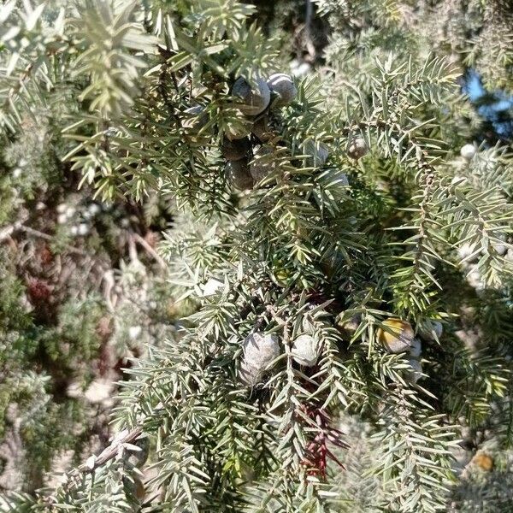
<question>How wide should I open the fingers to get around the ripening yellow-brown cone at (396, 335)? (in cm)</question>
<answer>In reality, the ripening yellow-brown cone at (396, 335) is 1.2 centimetres wide.</answer>
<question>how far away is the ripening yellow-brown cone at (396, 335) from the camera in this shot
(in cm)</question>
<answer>From the viewpoint of this photo, the ripening yellow-brown cone at (396, 335) is 27.2 centimetres away.</answer>
